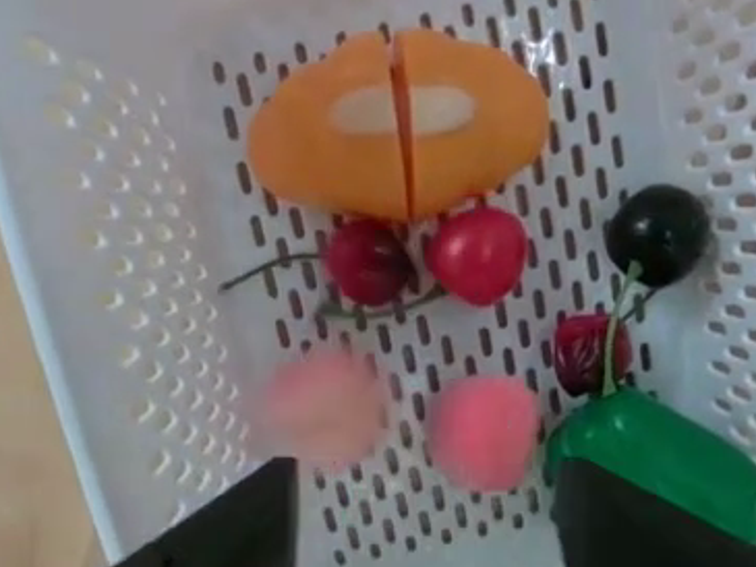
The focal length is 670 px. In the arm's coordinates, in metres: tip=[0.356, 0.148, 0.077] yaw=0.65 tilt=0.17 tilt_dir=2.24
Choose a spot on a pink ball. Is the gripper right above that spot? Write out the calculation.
Pink ball: at (483, 429)
Spot straight below the gripper: (417, 392)
Offset right in the image ≈ 0.016 m
Offset up in the image ≈ -0.006 m
Image right, in the arm's axes = (cos(yaw), sin(yaw)) = (cos(0.65), sin(0.65)) = (0.796, 0.605)
Image up, in the arm's axes = (-sin(yaw), cos(yaw)) = (-0.605, 0.796)
Move = offset right · image right + offset up · image up = 0.016 · (0.796, 0.605) + (-0.006) · (-0.605, 0.796) = (0.016, 0.005) m
New position = tip + move = (0.356, 0.148) + (0.016, 0.005) = (0.372, 0.153) m
Distance to move = √(0.016² + 0.005²) = 0.017 m
Lined up (within 0.02 m)? 0.017 < 0.02, so yes
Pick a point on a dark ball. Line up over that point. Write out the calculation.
Dark ball: at (659, 230)
Spot straight below the gripper: (417, 392)
Offset right in the image ≈ 0.059 m
Offset up in the image ≈ 0.044 m
Image right, in the arm's axes = (cos(yaw), sin(yaw)) = (cos(0.65), sin(0.65)) = (0.796, 0.605)
Image up, in the arm's axes = (-sin(yaw), cos(yaw)) = (-0.605, 0.796)
Move = offset right · image right + offset up · image up = 0.059 · (0.796, 0.605) + 0.044 · (-0.605, 0.796) = (0.020, 0.071) m
New position = tip + move = (0.356, 0.148) + (0.020, 0.071) = (0.376, 0.219) m
Distance to move = √(0.020² + 0.071²) = 0.074 m
Lined up before moving (within 0.02 m)? 0.074 ≥ 0.02, so no
